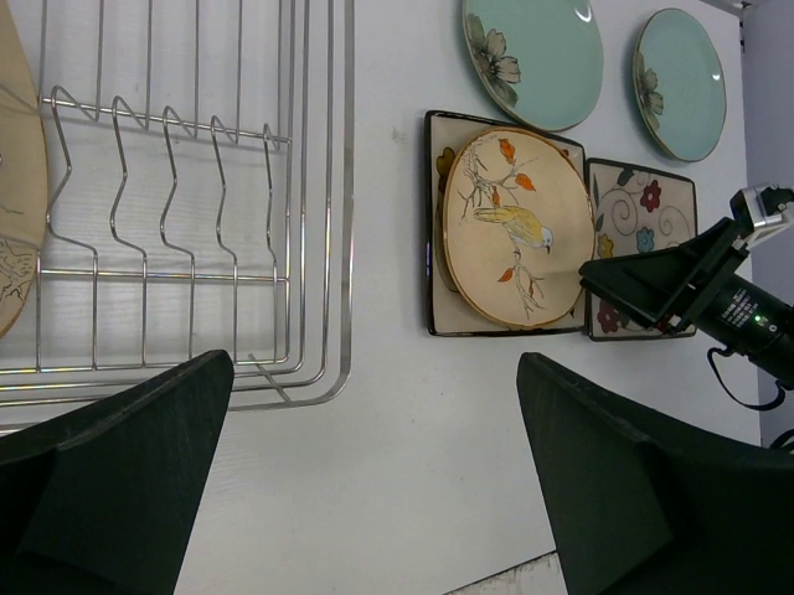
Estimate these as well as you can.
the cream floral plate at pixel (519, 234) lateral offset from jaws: right by 13.1 centimetres
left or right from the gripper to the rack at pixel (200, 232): left
